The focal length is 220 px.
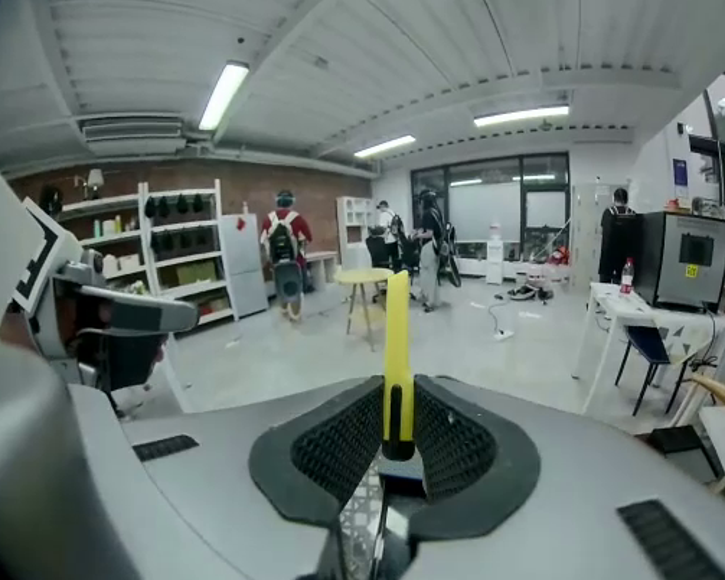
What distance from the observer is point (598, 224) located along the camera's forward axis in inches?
78.37

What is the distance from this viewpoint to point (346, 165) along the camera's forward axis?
436.9 cm

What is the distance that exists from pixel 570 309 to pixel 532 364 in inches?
58.86

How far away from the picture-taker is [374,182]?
532.3cm

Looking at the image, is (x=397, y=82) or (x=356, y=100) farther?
(x=356, y=100)

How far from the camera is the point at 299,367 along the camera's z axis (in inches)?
75.89

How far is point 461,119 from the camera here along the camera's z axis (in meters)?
2.564

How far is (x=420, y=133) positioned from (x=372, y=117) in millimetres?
1064

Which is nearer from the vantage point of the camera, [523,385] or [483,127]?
[523,385]

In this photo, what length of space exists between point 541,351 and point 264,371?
2502 mm

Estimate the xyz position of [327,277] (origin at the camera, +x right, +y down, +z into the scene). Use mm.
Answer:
(-712, -246, 4460)

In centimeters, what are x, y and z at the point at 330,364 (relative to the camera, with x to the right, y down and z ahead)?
(-29.3, 66.8, 193.4)

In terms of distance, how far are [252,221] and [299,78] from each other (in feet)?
6.597

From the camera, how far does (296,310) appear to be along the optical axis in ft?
9.299

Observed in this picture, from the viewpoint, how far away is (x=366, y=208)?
5031mm

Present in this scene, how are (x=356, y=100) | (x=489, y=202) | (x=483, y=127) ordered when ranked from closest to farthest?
(x=356, y=100) < (x=483, y=127) < (x=489, y=202)

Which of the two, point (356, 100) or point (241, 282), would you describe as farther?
point (241, 282)

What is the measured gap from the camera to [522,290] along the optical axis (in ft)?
9.130

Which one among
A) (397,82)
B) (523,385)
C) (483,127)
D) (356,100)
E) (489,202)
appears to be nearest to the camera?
(523,385)

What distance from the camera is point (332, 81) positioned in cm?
182.0

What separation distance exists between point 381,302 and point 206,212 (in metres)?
2.847

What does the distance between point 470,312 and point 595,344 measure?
150.1 centimetres

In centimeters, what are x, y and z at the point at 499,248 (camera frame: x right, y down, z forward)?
(243.2, -71.6, 333.4)
